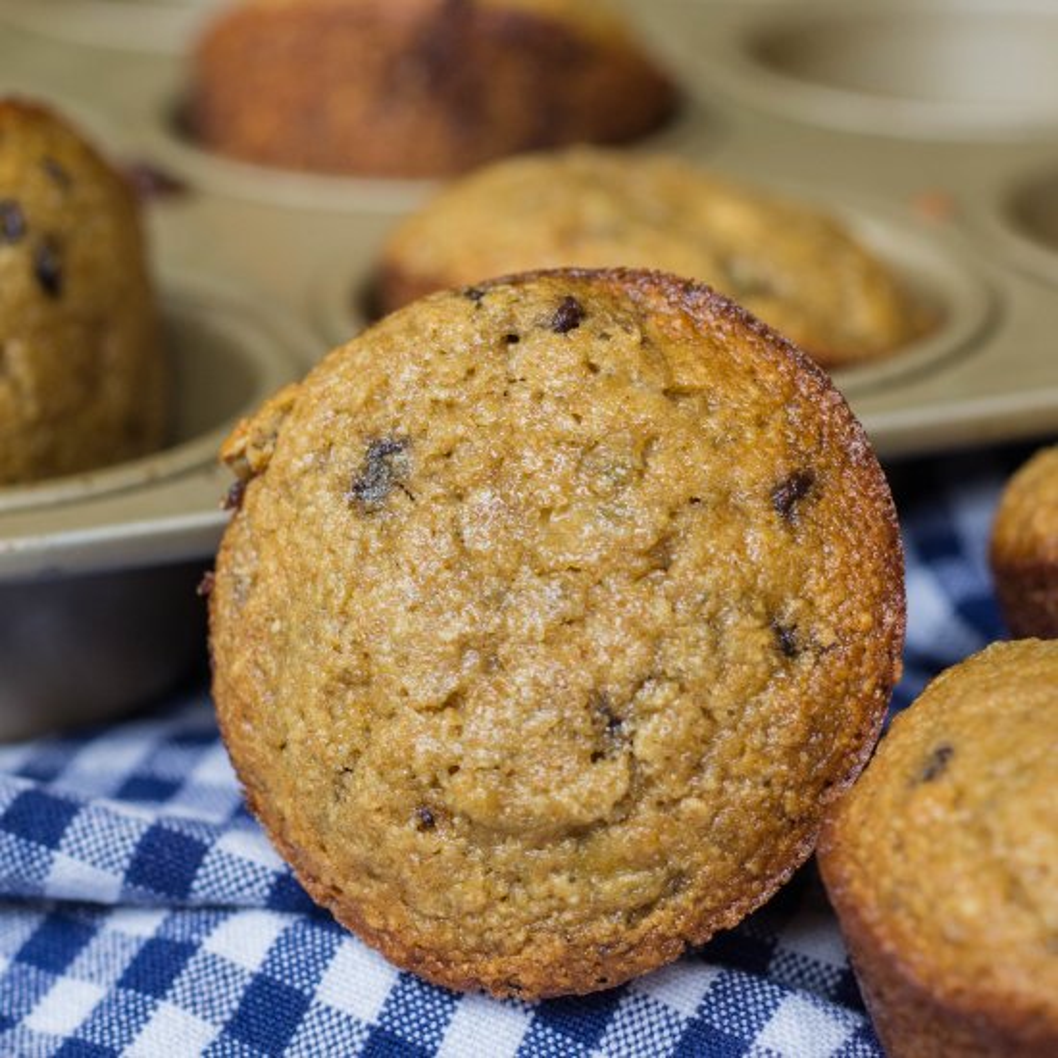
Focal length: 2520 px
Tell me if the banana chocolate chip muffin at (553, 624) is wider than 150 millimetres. no
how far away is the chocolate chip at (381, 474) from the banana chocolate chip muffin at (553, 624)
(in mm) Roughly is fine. The banana chocolate chip muffin at (553, 624) and the chocolate chip at (381, 474) are 22 millimetres apart.
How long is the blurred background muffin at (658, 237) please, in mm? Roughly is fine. Lengthwise, the blurred background muffin at (658, 237) comes in at around 69 millimetres.
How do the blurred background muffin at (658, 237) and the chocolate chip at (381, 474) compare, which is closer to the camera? In the depth comparison of the blurred background muffin at (658, 237) and the chocolate chip at (381, 474), the closer one is the chocolate chip.
